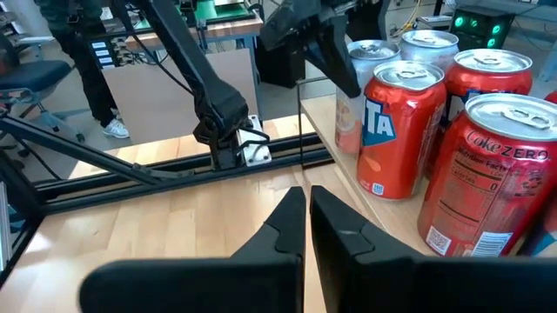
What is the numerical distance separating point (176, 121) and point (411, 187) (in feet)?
6.080

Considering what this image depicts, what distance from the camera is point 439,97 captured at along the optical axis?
0.221m

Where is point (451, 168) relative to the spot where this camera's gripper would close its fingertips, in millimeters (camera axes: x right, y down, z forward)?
(105, -11, 76)

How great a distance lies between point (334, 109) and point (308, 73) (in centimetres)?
260.7

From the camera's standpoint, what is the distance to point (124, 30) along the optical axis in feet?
5.847

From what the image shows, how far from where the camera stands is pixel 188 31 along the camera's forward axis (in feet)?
1.465

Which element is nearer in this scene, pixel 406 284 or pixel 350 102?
pixel 406 284

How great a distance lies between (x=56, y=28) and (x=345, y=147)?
2654 millimetres

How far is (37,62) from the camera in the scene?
2.649 metres

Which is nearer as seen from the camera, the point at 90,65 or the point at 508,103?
the point at 508,103

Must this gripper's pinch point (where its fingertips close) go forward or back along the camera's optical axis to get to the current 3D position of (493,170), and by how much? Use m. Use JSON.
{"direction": "forward", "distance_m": 0.053}

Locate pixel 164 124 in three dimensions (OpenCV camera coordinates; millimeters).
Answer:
(-763, -219, 1920)

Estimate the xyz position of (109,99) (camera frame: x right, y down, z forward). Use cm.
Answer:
(-147.8, -50.5, 247.1)

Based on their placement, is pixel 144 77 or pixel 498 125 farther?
pixel 144 77

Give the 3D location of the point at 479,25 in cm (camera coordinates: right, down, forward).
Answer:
(193.8, -125.6, 266.8)

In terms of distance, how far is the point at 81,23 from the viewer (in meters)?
1.815

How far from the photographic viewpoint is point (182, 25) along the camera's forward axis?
0.439 metres

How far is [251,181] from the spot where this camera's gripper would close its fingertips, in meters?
0.442

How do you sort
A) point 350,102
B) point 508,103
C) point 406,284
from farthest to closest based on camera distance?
point 350,102, point 508,103, point 406,284

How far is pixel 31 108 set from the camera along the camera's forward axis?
2.555 meters

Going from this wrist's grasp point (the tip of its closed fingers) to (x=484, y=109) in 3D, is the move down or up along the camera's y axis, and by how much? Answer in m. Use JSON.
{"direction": "up", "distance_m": 0.048}

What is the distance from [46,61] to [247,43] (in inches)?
86.65

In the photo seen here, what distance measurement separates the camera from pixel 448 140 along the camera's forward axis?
187mm

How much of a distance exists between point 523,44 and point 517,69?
12.431ft

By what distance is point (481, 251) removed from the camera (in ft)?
0.647

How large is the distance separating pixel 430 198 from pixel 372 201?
7.2 centimetres

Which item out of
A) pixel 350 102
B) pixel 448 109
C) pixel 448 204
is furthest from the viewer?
pixel 350 102
